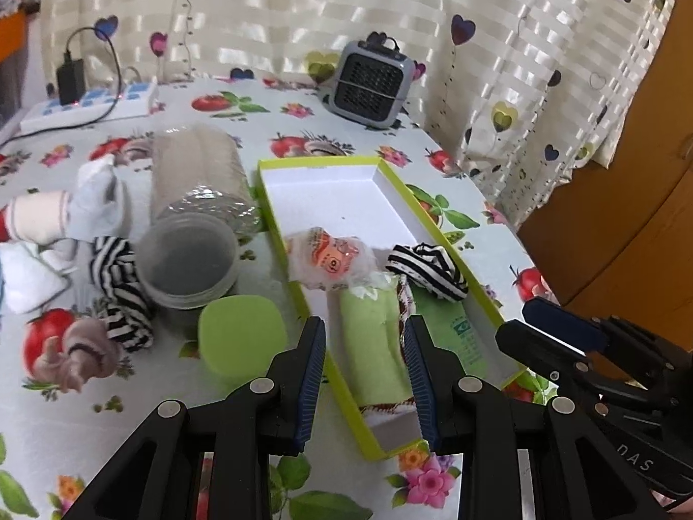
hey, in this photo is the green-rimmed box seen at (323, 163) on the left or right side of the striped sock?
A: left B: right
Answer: A
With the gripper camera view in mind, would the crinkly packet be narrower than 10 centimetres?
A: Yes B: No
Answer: A
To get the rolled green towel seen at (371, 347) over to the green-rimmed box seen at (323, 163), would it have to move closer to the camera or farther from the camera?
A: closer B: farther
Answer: B
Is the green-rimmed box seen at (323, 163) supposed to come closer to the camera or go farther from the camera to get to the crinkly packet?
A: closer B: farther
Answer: A
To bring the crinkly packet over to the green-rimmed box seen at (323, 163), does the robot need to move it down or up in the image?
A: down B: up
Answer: B
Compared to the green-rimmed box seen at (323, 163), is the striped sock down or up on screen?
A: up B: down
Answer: B
